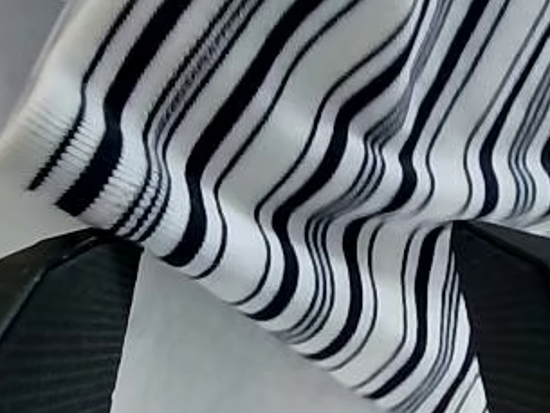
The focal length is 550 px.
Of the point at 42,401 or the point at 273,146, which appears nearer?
the point at 42,401

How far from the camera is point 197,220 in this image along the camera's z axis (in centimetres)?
9.2

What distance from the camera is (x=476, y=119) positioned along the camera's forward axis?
0.399 feet

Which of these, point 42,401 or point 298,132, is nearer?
point 42,401

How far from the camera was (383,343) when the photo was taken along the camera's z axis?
5.19 inches

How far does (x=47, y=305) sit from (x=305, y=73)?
0.056m

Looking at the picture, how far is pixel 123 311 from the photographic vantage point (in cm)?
8.5

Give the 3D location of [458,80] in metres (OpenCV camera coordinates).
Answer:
(0.040, -0.028, 0.117)

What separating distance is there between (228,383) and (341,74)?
3.25 inches

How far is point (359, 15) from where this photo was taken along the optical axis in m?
0.096

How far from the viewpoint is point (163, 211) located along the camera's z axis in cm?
8.7

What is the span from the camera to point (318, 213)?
109 millimetres

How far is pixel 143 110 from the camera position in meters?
0.087

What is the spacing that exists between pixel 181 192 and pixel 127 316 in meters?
0.021

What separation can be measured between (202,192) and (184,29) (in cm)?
2.6

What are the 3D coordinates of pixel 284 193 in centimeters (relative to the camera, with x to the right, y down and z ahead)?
(0.2, -0.2, 10.3)

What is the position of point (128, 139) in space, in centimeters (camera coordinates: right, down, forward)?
(-2.2, -1.0, 8.5)

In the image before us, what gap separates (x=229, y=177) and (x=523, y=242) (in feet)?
0.161

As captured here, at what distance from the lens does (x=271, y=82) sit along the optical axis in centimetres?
9.4
